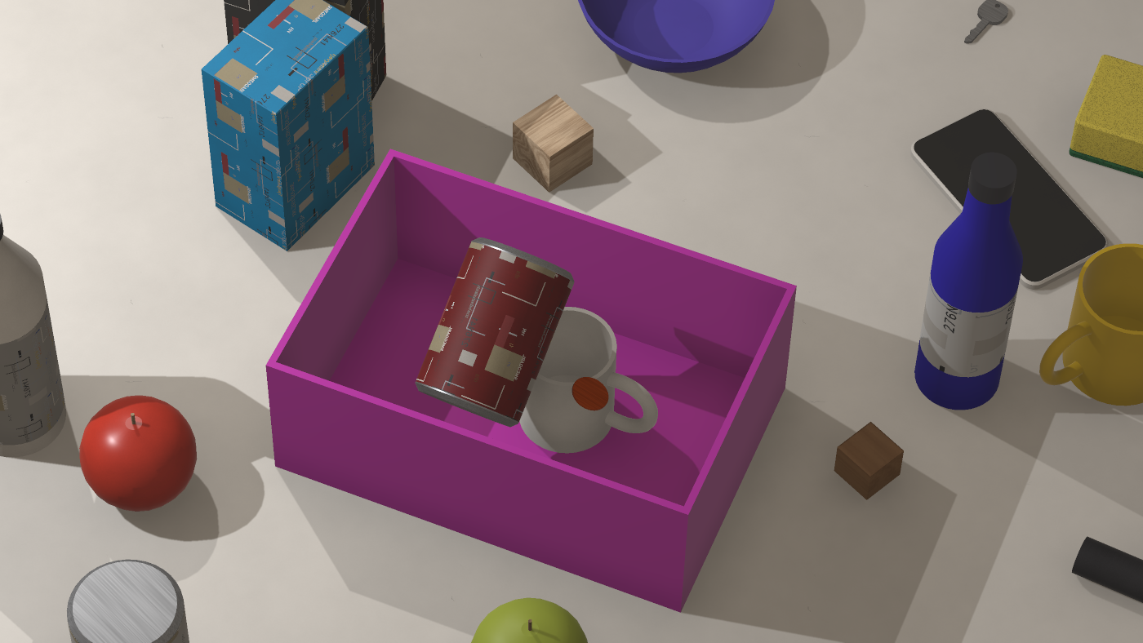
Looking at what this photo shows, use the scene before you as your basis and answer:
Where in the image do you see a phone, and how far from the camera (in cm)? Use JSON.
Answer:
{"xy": [1035, 197], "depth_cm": 258.2}

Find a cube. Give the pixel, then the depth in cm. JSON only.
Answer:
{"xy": [553, 143], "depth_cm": 256.2}

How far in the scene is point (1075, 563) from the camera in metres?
2.38

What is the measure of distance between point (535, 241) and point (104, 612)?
42.2 cm

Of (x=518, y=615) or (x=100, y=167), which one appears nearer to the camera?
(x=518, y=615)

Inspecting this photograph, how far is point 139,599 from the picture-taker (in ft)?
7.38

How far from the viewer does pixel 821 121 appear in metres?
2.63

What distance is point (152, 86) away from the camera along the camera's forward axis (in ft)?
8.66

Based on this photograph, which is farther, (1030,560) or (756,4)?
(756,4)

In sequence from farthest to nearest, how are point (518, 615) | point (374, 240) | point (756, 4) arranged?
point (756, 4) → point (374, 240) → point (518, 615)

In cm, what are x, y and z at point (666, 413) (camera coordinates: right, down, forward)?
(6.6, 6.4, 247.0)

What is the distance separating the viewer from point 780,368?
2.44m

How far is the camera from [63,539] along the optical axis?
2404 millimetres

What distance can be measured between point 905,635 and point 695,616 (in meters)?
0.14

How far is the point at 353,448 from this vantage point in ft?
7.82

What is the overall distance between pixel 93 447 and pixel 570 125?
438mm

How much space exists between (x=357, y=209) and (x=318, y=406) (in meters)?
0.15

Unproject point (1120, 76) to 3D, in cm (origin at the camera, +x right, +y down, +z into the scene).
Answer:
(40.3, -18.0, 260.9)

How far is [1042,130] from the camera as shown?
8.628ft
